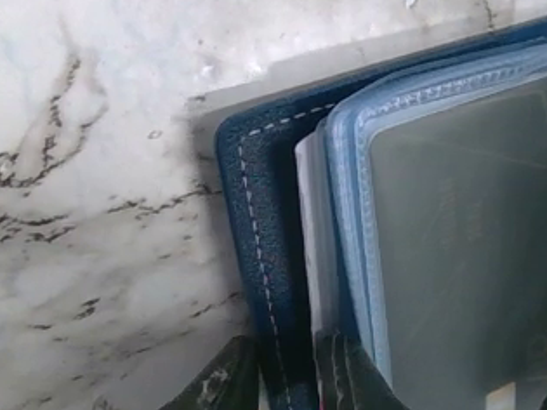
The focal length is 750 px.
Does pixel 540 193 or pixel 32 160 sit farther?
pixel 540 193

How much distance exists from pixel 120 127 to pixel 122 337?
3.9cm

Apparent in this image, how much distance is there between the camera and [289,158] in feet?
0.438

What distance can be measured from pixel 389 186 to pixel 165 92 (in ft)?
0.136

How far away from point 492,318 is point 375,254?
3.7cm

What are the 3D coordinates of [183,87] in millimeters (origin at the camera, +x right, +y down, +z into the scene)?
(-14, -19, 127)

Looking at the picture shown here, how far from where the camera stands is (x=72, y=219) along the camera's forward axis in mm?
127

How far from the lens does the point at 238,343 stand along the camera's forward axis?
0.446ft

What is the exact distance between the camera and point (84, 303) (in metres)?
0.134

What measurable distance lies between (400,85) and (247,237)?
0.037 meters

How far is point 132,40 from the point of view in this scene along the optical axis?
121 mm

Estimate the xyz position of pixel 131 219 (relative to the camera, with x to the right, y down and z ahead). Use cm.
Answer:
(-2.4, 0.3, 13.2)

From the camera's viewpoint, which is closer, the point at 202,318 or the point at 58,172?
the point at 58,172

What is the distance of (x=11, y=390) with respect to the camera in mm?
134

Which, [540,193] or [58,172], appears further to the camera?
[540,193]

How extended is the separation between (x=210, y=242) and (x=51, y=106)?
0.121 feet

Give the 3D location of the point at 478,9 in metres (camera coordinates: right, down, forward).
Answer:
(0.039, -0.037, 0.143)

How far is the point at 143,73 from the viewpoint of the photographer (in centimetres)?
12.4

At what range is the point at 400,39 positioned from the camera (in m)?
0.139

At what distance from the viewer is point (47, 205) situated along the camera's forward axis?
12.5 centimetres

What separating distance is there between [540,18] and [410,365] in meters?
0.075
